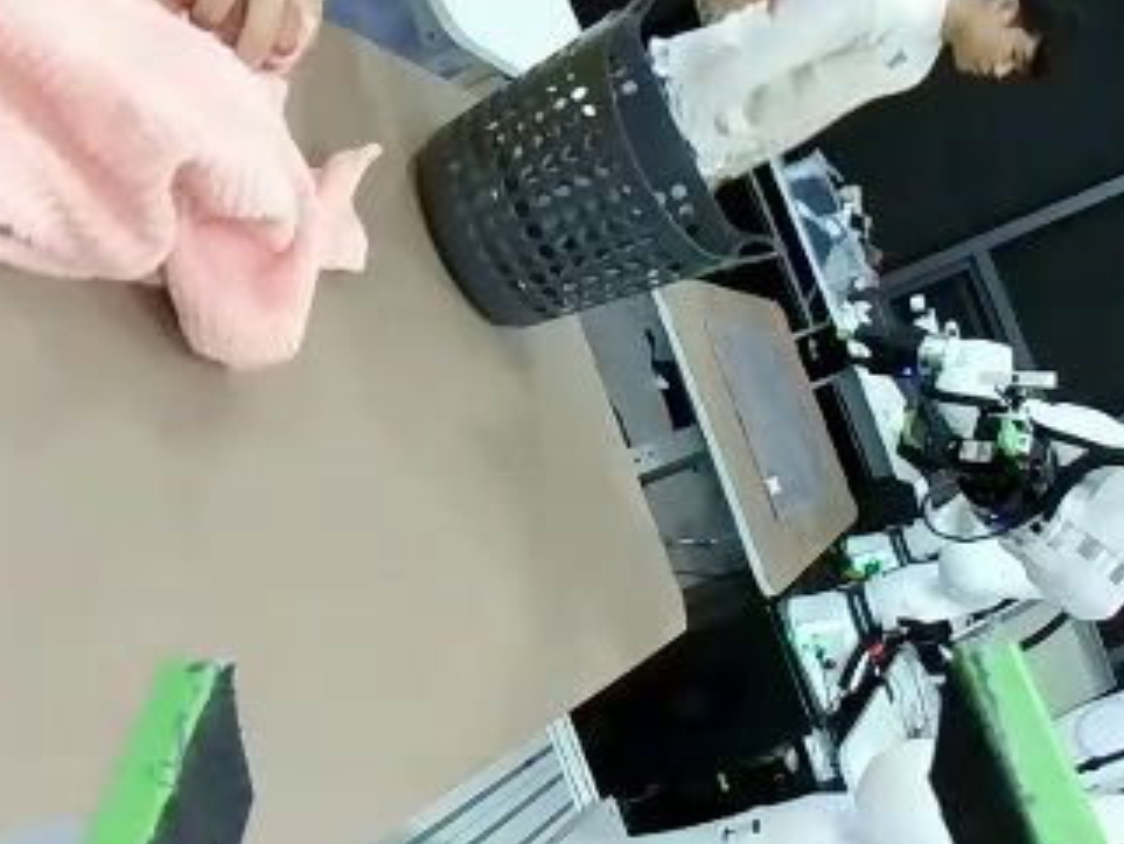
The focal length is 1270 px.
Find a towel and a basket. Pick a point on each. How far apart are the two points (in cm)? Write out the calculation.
Towel: at (99, 141), depth ~ 57.9 cm
Basket: at (569, 201), depth ~ 100.1 cm
Offset across the image ~ 21.8 cm
Depth offset = 100.1 - 57.9 = 42.2 cm
Distance = sqrt(offset across the image**2 + depth offset**2) = sqrt(21.8**2 + 42.2**2) = 47.5 cm
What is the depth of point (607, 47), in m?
0.980
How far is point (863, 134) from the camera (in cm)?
509.0
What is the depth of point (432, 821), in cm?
95.2
